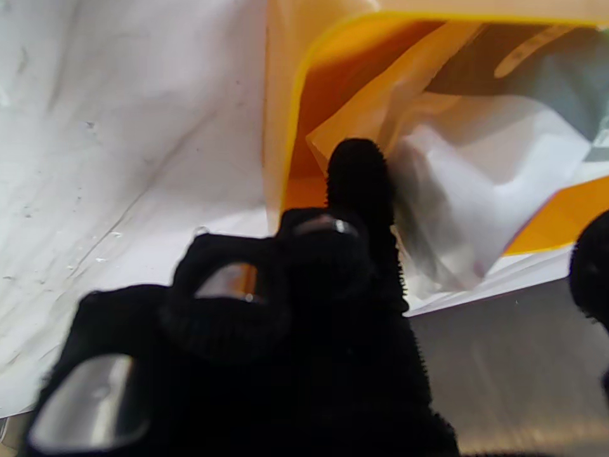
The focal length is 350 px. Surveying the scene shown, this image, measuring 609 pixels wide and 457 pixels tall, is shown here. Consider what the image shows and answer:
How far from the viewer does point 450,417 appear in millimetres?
382

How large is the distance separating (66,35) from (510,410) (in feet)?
1.559

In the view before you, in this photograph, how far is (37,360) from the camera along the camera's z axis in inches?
12.89

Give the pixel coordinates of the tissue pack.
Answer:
(456, 209)

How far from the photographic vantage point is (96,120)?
135 millimetres

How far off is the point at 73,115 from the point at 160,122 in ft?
0.105

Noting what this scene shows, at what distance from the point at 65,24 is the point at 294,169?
10.8 centimetres

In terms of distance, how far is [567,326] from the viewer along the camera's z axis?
0.414 metres

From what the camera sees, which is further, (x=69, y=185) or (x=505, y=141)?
(x=69, y=185)

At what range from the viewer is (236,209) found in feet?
0.656

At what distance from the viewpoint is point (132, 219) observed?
7.37 inches

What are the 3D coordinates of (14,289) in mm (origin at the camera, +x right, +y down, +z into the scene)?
(-193, 41, 220)

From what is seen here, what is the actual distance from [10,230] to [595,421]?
526 mm

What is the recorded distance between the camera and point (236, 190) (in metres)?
0.186

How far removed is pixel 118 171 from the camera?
15.8 centimetres

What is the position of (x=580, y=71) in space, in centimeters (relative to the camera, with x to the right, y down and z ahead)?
(7.9, -4.5, 10.2)

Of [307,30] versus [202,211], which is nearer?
[307,30]

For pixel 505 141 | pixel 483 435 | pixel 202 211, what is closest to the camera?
pixel 505 141
